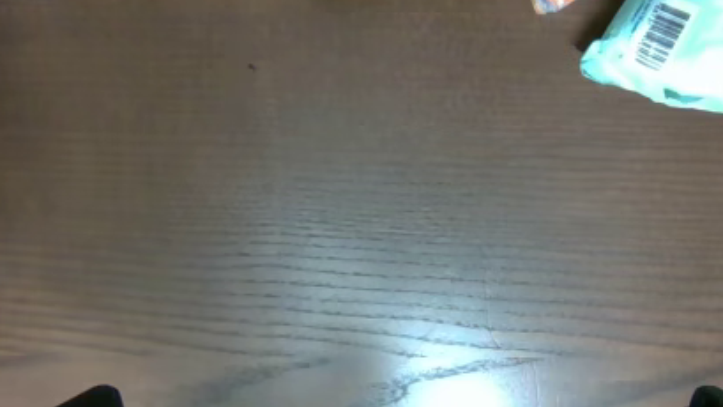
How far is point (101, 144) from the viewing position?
10.84 inches

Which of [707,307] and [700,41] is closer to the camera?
[700,41]

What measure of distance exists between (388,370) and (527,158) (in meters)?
0.127

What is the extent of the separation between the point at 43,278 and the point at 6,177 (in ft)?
0.170

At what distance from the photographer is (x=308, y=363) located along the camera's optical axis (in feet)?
0.961

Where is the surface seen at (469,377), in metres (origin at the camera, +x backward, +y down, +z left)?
(-0.288, 0.089, -0.055)

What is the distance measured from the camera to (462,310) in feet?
0.918

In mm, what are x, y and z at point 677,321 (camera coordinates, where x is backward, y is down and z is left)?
(-271, 58, -157)

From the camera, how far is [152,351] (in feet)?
0.979

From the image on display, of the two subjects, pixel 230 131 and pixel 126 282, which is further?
pixel 126 282

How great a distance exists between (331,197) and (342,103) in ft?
0.143

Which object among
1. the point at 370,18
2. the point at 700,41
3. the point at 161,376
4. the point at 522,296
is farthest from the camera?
the point at 161,376

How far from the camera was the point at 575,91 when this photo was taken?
251mm

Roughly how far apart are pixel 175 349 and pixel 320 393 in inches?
3.05

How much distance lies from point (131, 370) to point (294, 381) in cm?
8.5

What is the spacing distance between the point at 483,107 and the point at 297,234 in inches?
4.14

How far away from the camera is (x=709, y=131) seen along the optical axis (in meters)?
0.250

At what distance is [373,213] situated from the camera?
27.2cm

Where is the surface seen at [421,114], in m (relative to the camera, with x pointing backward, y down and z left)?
(-0.259, -0.040, -0.028)

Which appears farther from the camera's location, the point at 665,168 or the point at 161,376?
the point at 161,376

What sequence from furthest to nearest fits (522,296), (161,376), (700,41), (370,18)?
1. (161,376)
2. (522,296)
3. (370,18)
4. (700,41)

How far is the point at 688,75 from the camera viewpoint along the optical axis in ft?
0.704

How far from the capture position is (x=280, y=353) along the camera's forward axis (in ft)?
0.961
